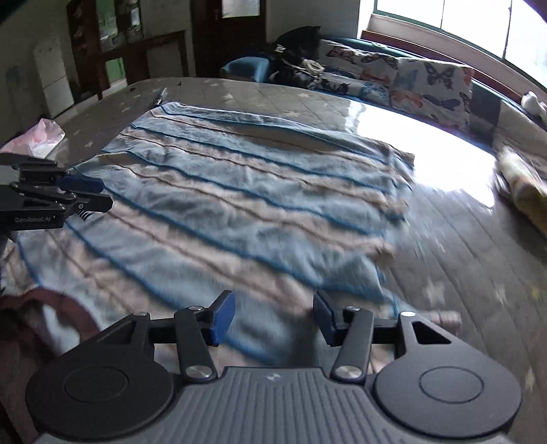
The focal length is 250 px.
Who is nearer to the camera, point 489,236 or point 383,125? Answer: It's point 489,236.
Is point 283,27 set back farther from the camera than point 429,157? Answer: Yes
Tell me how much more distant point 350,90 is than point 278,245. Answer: Looks like 1161 mm.
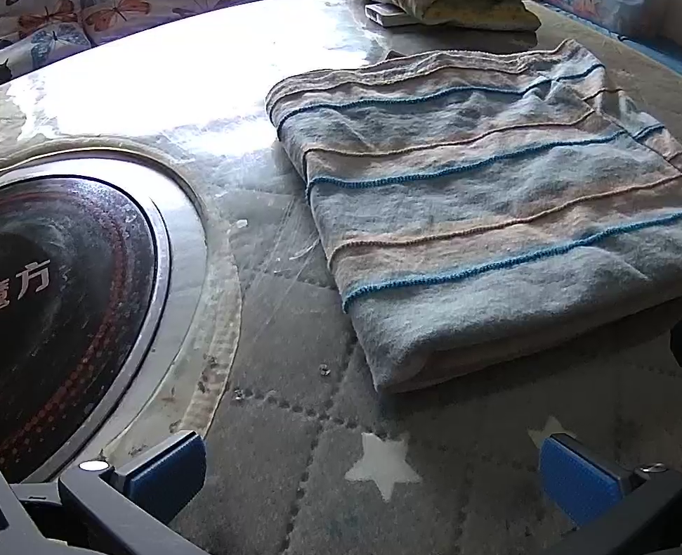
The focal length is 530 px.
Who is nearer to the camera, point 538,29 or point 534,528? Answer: It's point 534,528.
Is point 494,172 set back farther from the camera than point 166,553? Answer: Yes
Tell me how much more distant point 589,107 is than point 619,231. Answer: Looks like 66 mm.
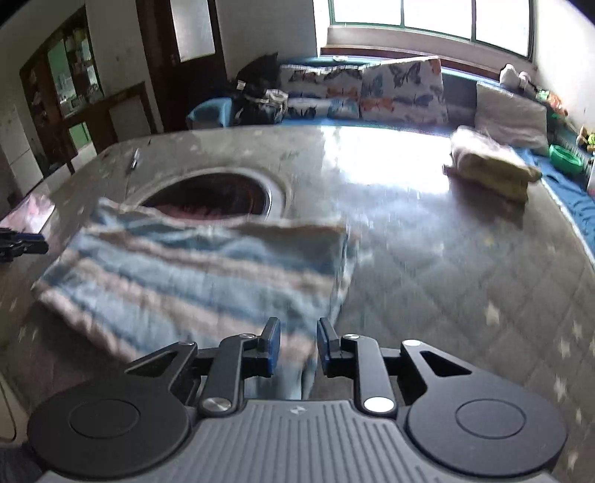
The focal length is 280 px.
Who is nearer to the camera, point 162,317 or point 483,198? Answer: It's point 162,317.
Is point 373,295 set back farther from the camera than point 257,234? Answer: No
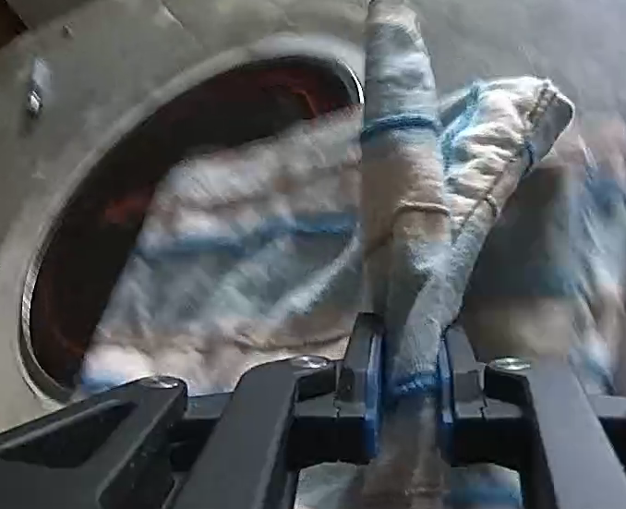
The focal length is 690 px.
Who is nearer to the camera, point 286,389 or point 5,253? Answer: It's point 286,389.
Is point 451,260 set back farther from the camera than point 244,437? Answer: Yes
